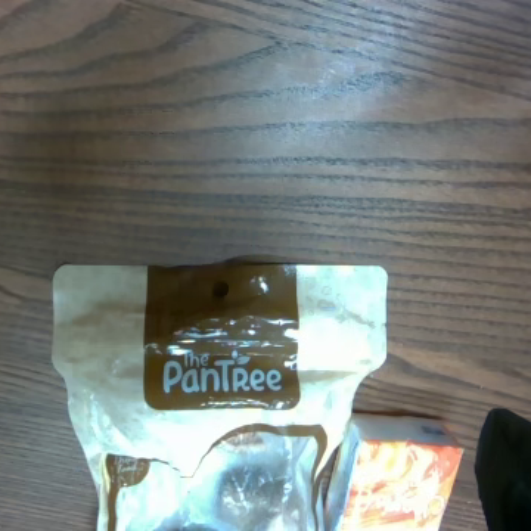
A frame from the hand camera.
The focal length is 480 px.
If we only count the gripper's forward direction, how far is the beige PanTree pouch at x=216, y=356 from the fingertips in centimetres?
Estimated 10.2 cm.
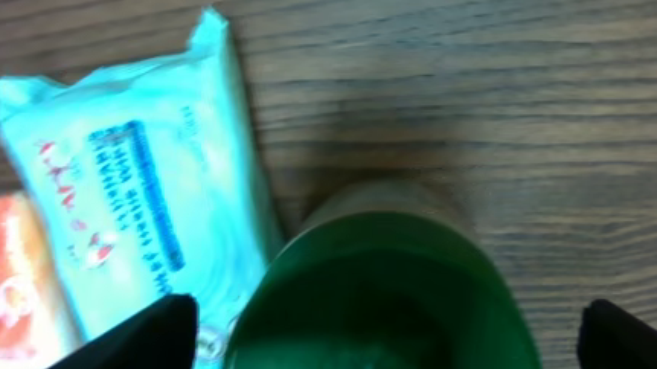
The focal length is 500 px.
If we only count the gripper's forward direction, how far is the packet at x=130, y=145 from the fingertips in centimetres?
Estimated 6.7 cm.
